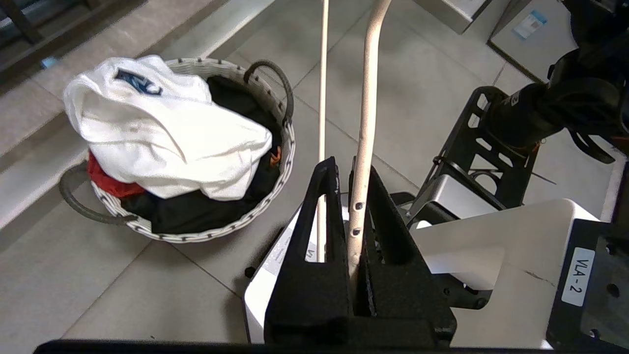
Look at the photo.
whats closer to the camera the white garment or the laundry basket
the white garment
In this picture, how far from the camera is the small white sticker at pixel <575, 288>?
20.4 centimetres
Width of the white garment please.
19.4 centimetres
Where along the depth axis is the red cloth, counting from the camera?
54.1 centimetres
